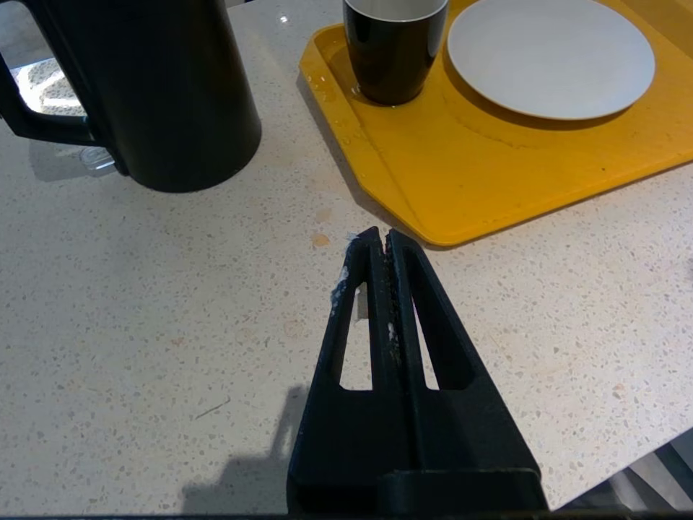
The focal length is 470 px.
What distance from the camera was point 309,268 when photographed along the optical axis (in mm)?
373

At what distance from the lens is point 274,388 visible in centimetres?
32.4

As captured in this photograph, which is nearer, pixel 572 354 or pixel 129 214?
pixel 572 354

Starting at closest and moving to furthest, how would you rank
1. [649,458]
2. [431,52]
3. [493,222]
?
[649,458] < [493,222] < [431,52]

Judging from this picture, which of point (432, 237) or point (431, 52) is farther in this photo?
point (431, 52)

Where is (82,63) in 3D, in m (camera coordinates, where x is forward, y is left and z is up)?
(0.311, 0.177, 0.132)

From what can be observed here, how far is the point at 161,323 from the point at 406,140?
0.27m

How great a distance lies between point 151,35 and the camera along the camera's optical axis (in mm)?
298

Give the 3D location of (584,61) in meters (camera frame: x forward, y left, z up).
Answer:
(0.478, -0.239, 0.200)

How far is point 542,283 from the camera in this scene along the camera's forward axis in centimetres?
36.3

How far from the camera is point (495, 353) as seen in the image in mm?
335

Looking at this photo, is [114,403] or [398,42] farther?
[398,42]

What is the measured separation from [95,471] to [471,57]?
482 millimetres

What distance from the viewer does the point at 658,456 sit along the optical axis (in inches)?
12.37

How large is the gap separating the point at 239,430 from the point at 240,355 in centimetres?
5.2

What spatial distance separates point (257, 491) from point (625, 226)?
0.35 m

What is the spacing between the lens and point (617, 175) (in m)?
0.40

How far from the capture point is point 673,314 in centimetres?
35.0

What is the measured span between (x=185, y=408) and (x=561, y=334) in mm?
271

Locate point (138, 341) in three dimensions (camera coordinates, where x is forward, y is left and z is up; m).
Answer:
(0.342, 0.153, -0.060)

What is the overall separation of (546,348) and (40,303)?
382 millimetres

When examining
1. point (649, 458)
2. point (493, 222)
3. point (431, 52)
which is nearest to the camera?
point (649, 458)

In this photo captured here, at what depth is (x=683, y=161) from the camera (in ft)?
1.36
